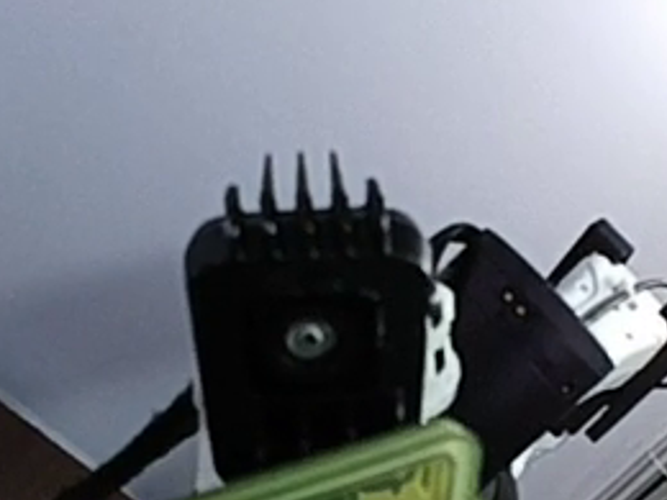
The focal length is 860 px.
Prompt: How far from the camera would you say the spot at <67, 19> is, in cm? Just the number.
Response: 68.8

